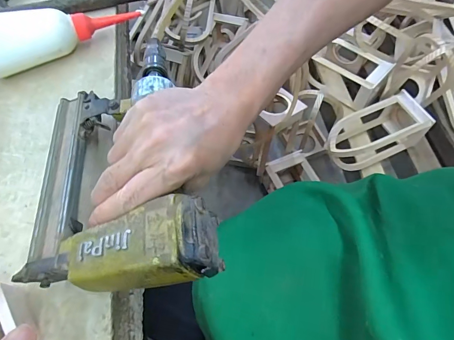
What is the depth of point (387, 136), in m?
0.856
